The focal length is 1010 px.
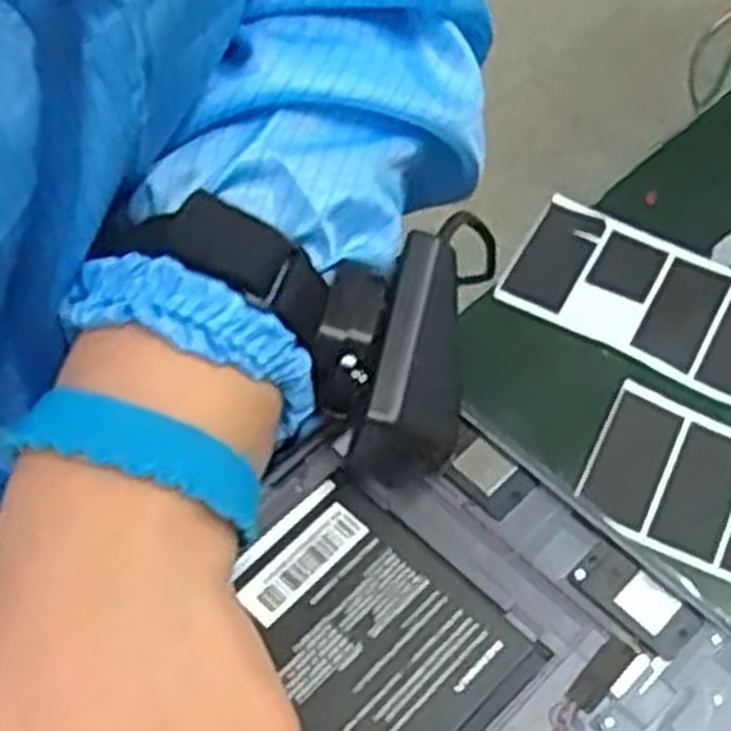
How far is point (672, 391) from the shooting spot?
36.3 centimetres

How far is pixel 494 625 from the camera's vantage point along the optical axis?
0.969 feet

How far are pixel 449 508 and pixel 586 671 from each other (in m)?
0.07

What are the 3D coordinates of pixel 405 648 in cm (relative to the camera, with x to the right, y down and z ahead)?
(1.2, 8.4, 29.3)

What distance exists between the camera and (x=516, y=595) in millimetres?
301

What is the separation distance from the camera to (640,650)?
0.29 m

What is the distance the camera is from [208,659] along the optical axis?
0.833 feet

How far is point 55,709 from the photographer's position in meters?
0.24

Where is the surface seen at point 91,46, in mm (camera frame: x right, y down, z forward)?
(-61, -70, 254)

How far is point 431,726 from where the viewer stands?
280mm

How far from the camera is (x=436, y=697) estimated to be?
28.4 cm

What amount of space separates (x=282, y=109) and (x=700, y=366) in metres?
0.17

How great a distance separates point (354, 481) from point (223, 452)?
63 mm

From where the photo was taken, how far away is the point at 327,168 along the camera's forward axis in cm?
31.2

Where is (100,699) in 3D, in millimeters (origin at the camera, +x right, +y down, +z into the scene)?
(-63, 81, 244)
